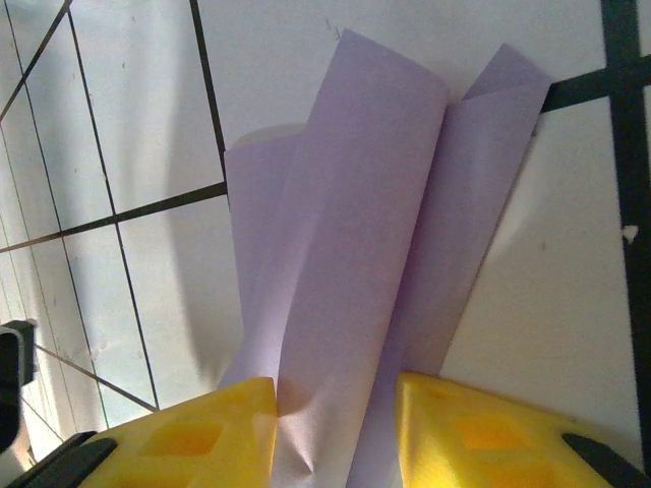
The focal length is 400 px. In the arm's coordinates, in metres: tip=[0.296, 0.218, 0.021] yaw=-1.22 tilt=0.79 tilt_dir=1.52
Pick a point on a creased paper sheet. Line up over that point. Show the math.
Creased paper sheet: at (327, 202)
Going straight down, the gripper lands at: (334, 396)
Error right in the image ~ 0.003 m
Error up in the image ~ 0.045 m
Image right, in the arm's axes = (cos(yaw), sin(yaw)) = (cos(-1.22), sin(-1.22)) = (0.344, -0.939)
Image up, in the arm's axes = (-sin(yaw), cos(yaw)) = (0.939, 0.344)
Move = error right * image right + error up * image up = 0.003 * (0.344, -0.939) + 0.045 * (0.939, 0.344) = (0.043, 0.013) m
New position = tip + move = (0.296, 0.218) + (0.043, 0.013) = (0.339, 0.231) m
Length of the move = sqrt(0.043**2 + 0.013**2) = 0.045 m
Lined up before moving (within 0.02 m)? 0.045 >= 0.02, so no
